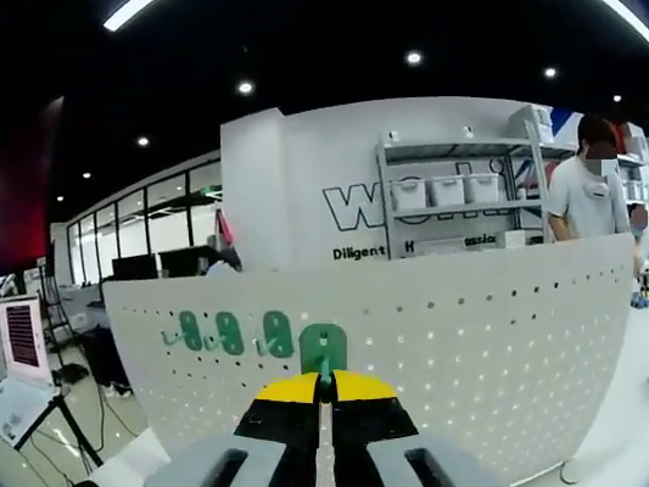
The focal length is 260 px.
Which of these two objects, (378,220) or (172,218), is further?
(172,218)

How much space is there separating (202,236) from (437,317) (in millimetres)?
3759

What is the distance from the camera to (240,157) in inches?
100.75

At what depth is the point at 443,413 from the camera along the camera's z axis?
0.612 ft

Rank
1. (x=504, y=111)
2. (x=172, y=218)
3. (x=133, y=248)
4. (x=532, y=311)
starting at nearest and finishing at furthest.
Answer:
1. (x=532, y=311)
2. (x=504, y=111)
3. (x=172, y=218)
4. (x=133, y=248)

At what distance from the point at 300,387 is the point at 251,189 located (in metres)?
2.64

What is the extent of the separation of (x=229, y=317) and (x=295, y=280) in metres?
0.08

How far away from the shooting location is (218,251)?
2334 mm

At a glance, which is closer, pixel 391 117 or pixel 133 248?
pixel 391 117

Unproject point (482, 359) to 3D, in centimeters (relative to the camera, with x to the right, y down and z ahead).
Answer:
(13.9, 10.1, 17.8)

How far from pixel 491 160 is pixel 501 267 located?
2.85 metres

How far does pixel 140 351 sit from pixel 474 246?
2.75 meters

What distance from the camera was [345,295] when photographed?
198 mm

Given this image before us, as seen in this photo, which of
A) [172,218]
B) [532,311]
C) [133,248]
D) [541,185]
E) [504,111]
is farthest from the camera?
[133,248]

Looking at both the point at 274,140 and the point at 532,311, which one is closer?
the point at 532,311

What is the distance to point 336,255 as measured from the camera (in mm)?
2669

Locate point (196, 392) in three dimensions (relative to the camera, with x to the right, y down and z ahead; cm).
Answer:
(-15.5, 17.8, 24.4)

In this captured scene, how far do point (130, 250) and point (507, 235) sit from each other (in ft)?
18.45

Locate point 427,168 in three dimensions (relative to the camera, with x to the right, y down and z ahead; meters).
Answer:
(1.060, -0.777, 2.423)

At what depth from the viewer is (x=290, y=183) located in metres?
2.68

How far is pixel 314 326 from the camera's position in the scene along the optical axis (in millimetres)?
129

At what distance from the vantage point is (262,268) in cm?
255.7

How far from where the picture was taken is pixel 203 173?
344.2cm
